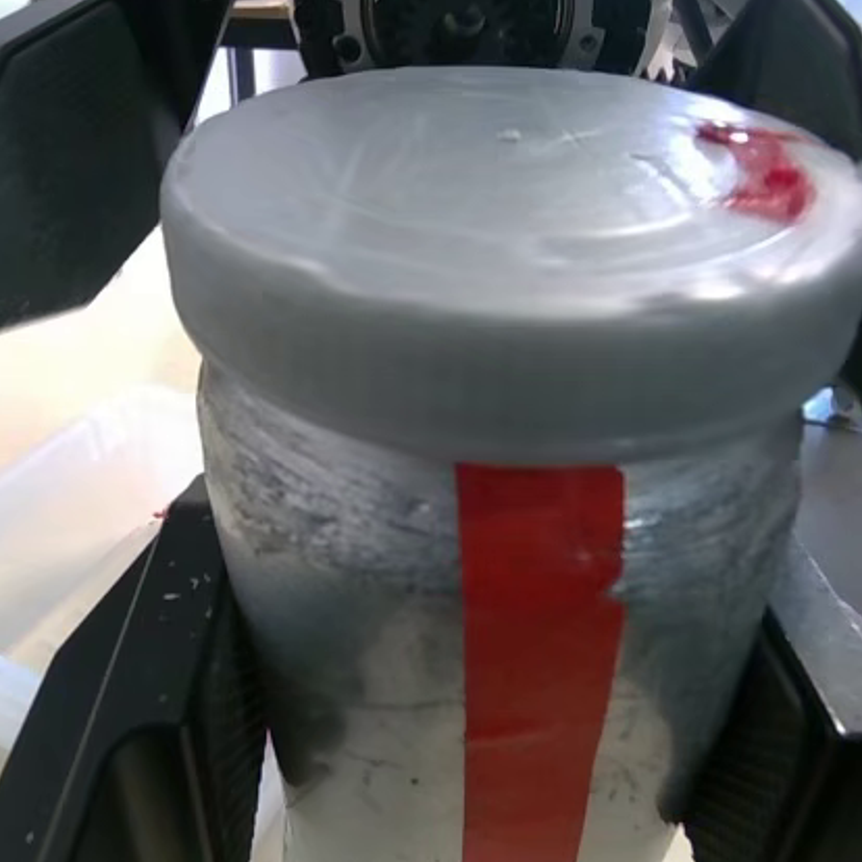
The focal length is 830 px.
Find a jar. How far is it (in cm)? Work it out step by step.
Pixel: (504, 656)
Opposite edges: (211, 496), (796, 496)
Size in the image = 796 - 211 = 585 px
Physical size ≈ 4.3 cm
Distance = focal length × physical size / size in the image = 830 × 4.3 / 585 = 6.1 cm
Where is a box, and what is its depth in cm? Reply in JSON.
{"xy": [3, 575], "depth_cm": 24.5}
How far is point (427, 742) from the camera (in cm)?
6.1
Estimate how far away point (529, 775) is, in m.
0.062
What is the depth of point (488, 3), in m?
0.104
